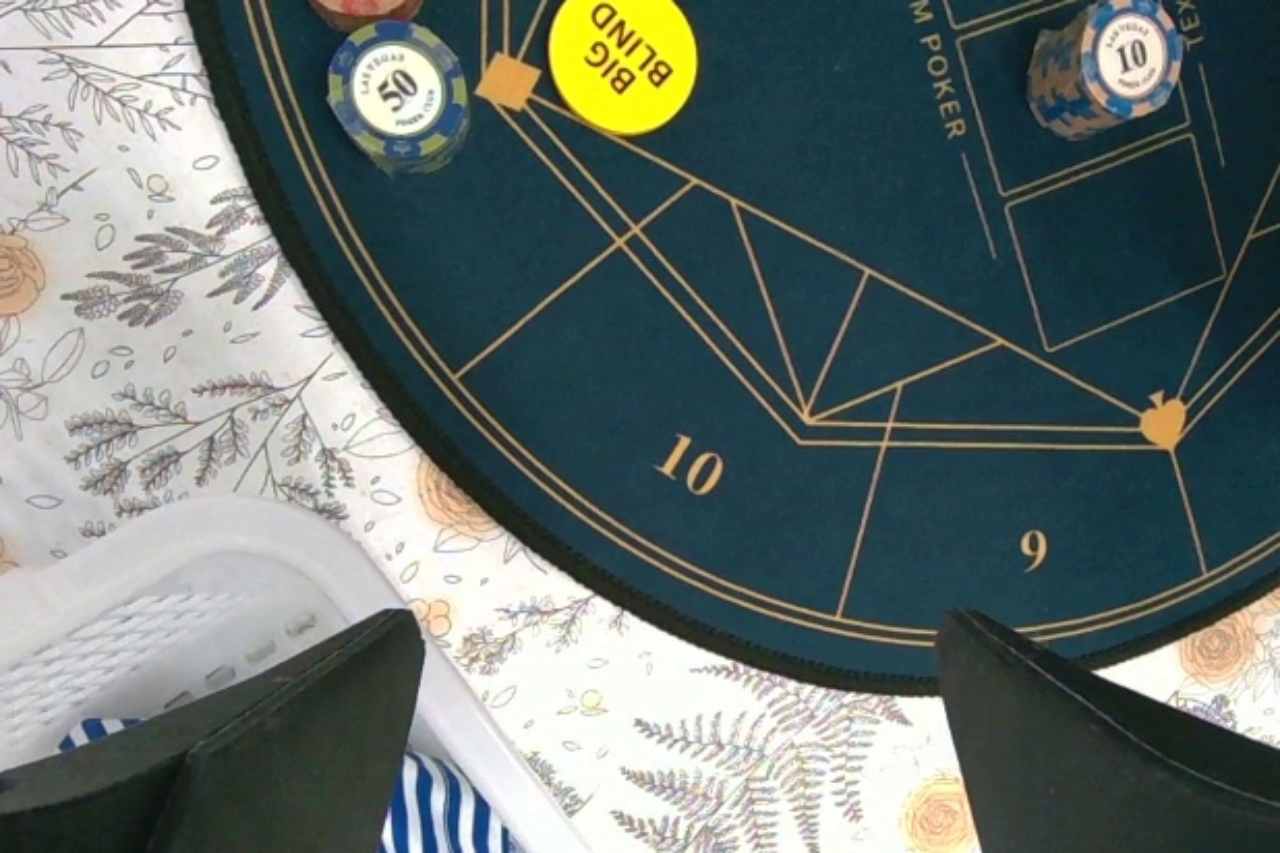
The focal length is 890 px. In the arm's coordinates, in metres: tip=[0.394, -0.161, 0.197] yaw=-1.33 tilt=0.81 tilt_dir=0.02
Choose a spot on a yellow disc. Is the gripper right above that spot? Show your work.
Yellow disc: pixel (622, 50)
Where the gripper would land: (581, 515)
Offset right in the picture ~ 0.013 m
Offset up in the picture ~ 0.159 m
Picture right, in the arm's axes = (cos(yaw), sin(yaw)) = (cos(-1.33), sin(-1.33)) = (0.238, -0.971)
Picture up, in the arm's axes = (-sin(yaw), cos(yaw)) = (0.971, 0.238)
Move = offset right * picture right + offset up * picture up = 0.013 * (0.238, -0.971) + 0.159 * (0.971, 0.238) = (0.157, 0.025) m
New position = tip + move = (0.394, -0.161) + (0.157, 0.025) = (0.551, -0.136) m
Length of the move = sqrt(0.157**2 + 0.025**2) = 0.159 m
Lined up (within 0.02 m)? 0.159 >= 0.02, so no
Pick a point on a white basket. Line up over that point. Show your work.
White basket: pixel (73, 611)
Where the gripper would land: (581, 515)
Offset right in the picture ~ -0.126 m
Offset up in the picture ~ -0.010 m
Picture right, in the arm's axes = (cos(yaw), sin(yaw)) = (cos(-1.33), sin(-1.33)) = (0.238, -0.971)
Picture up, in the arm's axes = (-sin(yaw), cos(yaw)) = (0.971, 0.238)
Move = offset right * picture right + offset up * picture up = -0.126 * (0.238, -0.971) + (-0.010) * (0.971, 0.238) = (-0.040, 0.120) m
New position = tip + move = (0.394, -0.161) + (-0.040, 0.120) = (0.354, -0.041) m
Length of the move = sqrt((-0.040)**2 + 0.120**2) = 0.126 m
Lined up before moving (within 0.02 m)? 0.126 >= 0.02, so no
